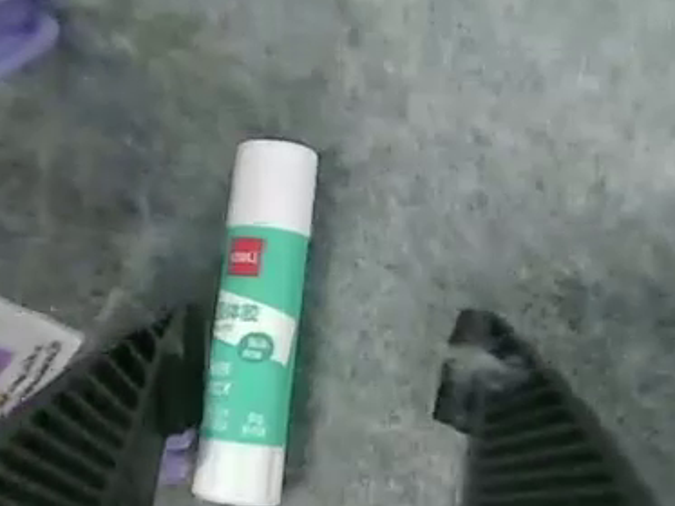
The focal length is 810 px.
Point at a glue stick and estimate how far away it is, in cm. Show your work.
Position in the image: (257, 324)
Edges: (235, 504), (280, 140)
Size in the image = √((280 − 235)² + (504 − 140)²) = 367 px
Actual size ≈ 8.1 cm
Depth = focal length × actual size / size in the image = 810 × 8.1 / 367 = 17.9 cm
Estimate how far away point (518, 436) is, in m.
0.103
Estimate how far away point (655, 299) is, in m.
0.181
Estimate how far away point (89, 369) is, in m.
0.111
